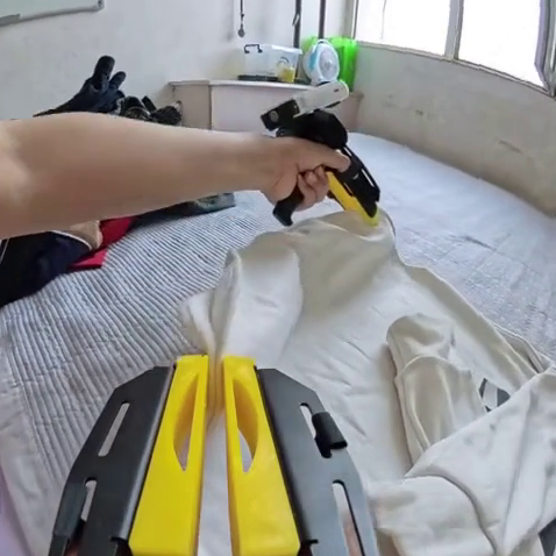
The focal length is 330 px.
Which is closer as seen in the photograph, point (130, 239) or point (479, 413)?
point (479, 413)

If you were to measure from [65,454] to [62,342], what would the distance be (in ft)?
0.47

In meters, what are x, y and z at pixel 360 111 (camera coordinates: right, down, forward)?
(0.514, -1.020, 1.891)

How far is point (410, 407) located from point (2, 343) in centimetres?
45.8

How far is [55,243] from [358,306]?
1.396 ft

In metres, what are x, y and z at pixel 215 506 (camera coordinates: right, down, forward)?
(-0.041, 0.163, 0.193)

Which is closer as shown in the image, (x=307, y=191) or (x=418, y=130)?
(x=307, y=191)

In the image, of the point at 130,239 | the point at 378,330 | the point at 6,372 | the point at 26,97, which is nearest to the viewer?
the point at 6,372

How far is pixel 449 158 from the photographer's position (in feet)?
5.29

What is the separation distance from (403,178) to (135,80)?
114.7 cm

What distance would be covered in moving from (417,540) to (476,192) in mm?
1333

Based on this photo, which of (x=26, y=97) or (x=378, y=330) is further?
(x=26, y=97)

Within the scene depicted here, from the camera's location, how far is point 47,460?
20.0cm

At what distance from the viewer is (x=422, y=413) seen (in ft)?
0.87

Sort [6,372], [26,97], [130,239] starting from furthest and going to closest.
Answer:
[26,97]
[130,239]
[6,372]

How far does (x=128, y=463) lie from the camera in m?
0.06

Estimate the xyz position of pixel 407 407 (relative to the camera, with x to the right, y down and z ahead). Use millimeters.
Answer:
(122, 111, 273)

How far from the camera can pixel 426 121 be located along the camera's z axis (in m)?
1.64

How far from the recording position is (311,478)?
0.07 metres

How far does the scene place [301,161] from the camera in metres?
0.36

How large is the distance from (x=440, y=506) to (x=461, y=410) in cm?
13.3

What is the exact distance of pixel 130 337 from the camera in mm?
329

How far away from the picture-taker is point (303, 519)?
5.6 centimetres
